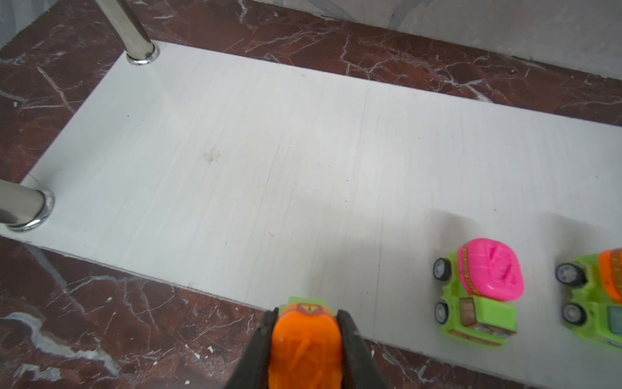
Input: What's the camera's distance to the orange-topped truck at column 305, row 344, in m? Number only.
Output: 0.073
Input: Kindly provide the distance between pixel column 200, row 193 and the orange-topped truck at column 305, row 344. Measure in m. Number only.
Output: 0.128
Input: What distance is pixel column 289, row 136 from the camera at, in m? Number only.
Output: 0.183
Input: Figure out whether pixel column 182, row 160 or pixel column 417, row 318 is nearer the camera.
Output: pixel column 417, row 318
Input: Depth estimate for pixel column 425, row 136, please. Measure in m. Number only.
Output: 0.185
